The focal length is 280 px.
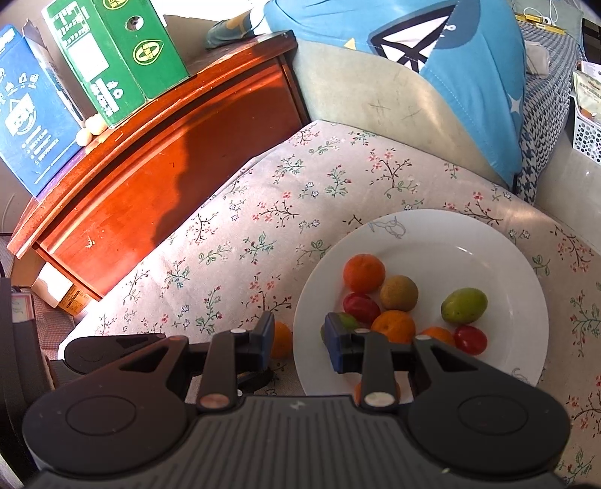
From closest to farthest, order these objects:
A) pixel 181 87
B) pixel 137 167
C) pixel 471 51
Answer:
pixel 471 51
pixel 181 87
pixel 137 167

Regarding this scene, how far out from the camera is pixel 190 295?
0.292 meters

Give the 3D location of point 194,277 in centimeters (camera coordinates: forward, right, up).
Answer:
(30.5, -11.7, -2.9)

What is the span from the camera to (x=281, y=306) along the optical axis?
246 mm

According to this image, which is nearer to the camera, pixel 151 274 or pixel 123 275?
pixel 151 274

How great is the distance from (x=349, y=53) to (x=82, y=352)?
38.5cm

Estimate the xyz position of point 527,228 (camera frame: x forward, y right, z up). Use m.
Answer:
(0.193, 0.214, 0.023)

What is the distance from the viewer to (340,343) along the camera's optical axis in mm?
99

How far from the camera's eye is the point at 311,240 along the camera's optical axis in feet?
0.904

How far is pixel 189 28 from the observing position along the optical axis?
0.491 metres

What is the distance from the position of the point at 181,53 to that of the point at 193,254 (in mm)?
546

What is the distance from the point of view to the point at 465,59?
16.4 centimetres

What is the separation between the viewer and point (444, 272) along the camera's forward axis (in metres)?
0.204

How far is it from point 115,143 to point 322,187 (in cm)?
25.2

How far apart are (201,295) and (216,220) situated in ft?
0.352

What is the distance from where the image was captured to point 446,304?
17.3cm

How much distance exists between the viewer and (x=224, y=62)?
0.278 m

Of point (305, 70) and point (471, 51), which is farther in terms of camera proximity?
point (305, 70)

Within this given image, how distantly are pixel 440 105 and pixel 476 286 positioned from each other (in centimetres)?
17.8

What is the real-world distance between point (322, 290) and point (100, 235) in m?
0.303

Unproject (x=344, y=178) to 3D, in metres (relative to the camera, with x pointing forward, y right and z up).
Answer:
(0.311, 0.055, 0.085)

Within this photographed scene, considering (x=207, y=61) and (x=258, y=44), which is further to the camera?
(x=207, y=61)

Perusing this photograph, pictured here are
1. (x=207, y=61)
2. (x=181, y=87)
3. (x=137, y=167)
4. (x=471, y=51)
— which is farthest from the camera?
(x=207, y=61)
